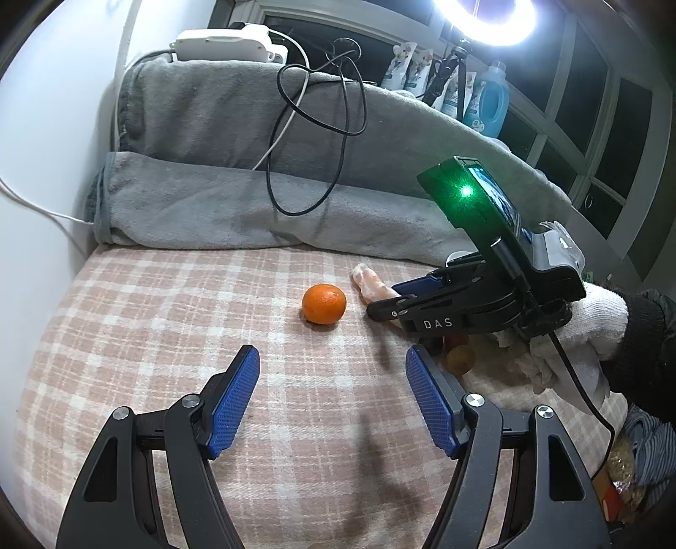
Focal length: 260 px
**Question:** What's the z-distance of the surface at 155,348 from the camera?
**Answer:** 153 millimeters.

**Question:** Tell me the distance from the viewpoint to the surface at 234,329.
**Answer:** 190 millimeters.

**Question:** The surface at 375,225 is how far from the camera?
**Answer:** 292 millimeters.

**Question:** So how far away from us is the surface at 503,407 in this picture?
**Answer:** 185 millimeters.

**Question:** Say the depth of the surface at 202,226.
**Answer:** 240 millimeters.

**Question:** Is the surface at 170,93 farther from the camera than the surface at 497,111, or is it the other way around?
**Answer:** The surface at 497,111.

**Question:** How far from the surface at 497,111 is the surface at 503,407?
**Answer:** 735 millimeters.

